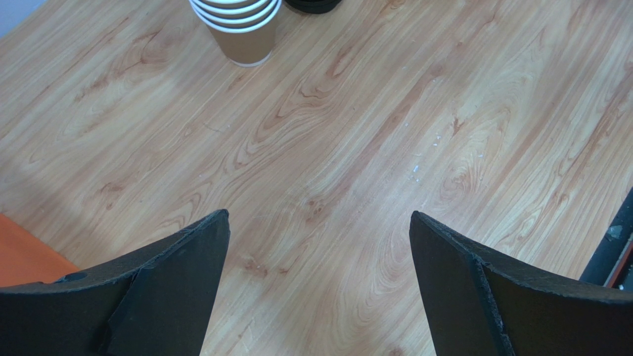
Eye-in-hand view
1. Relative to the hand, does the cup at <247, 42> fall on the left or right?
left
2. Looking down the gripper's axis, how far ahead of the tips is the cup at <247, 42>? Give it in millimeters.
about 247 millimeters
